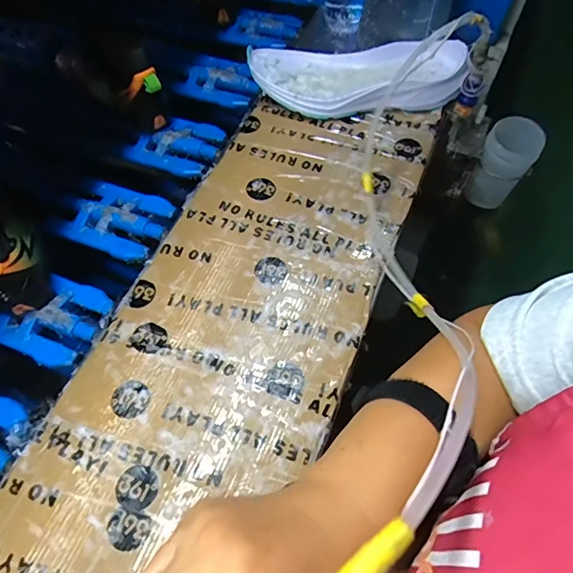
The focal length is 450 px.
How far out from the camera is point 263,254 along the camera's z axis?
48.3 centimetres

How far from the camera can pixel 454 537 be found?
0.222 m

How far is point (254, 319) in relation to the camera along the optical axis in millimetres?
448

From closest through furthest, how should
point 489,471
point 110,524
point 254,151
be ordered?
point 489,471 → point 110,524 → point 254,151

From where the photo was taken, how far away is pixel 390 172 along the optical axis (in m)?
0.540

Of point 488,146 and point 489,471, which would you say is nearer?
point 489,471

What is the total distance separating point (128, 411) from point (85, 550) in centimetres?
10.8

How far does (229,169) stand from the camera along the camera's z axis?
0.545 m

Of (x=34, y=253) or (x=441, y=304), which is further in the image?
(x=441, y=304)

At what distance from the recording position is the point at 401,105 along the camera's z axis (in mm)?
588

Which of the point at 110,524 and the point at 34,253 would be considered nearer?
the point at 110,524

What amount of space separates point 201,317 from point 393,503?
0.907 feet

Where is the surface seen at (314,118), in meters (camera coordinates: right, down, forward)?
(0.036, -0.216, 0.580)

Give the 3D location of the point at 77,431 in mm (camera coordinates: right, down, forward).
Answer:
(-182, 126, 395)

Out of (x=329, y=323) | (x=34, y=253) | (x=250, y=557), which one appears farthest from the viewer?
(x=34, y=253)

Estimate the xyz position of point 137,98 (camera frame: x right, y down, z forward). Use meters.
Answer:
(-0.190, -0.241, 0.580)

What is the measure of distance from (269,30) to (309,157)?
1.089 feet

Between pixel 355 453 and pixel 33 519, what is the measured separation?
0.939 feet

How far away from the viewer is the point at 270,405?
0.405m

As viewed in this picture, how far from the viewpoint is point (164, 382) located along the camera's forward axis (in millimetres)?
416

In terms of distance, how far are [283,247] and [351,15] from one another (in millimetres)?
416

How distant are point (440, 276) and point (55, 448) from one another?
1.332m

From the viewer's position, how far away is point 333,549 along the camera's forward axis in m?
0.191
